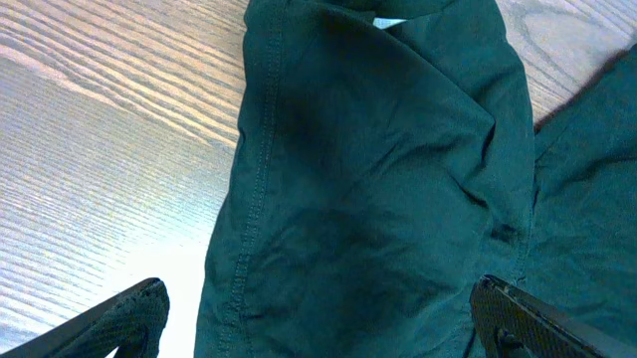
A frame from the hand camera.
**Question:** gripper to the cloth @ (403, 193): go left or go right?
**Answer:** right

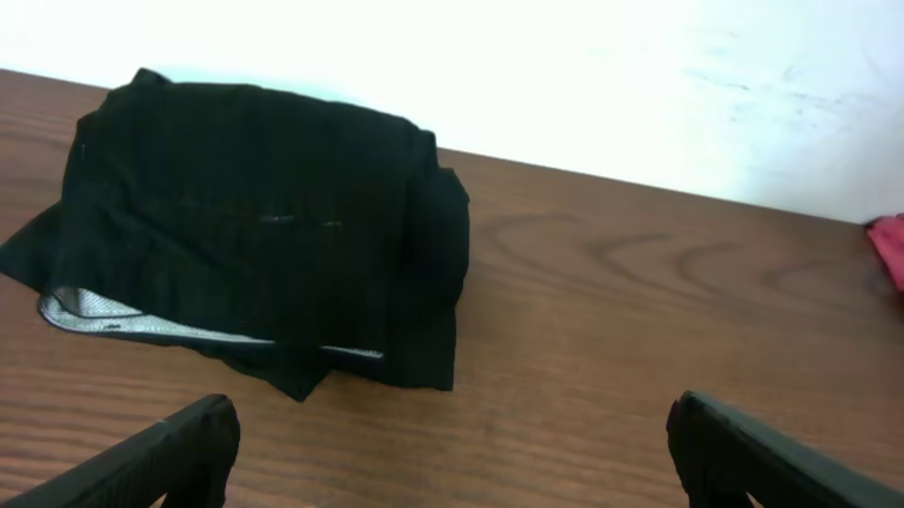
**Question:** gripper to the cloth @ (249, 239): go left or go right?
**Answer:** left

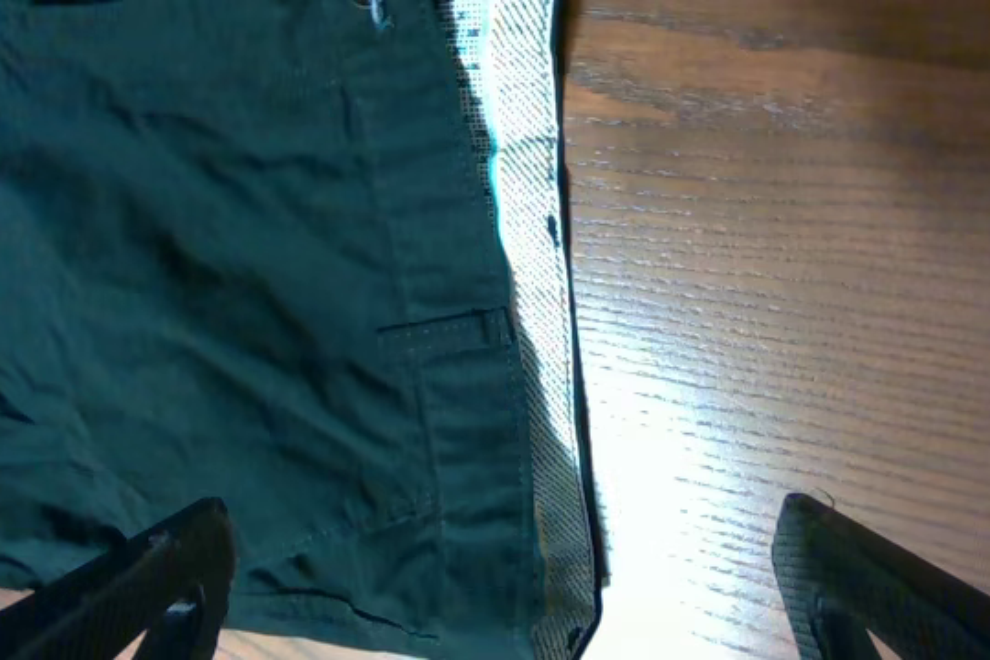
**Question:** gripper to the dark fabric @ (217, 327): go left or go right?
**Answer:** left

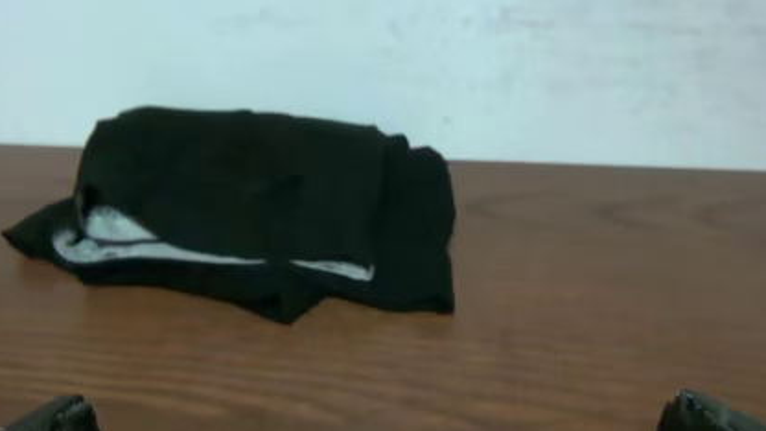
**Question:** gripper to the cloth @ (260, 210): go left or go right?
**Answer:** left

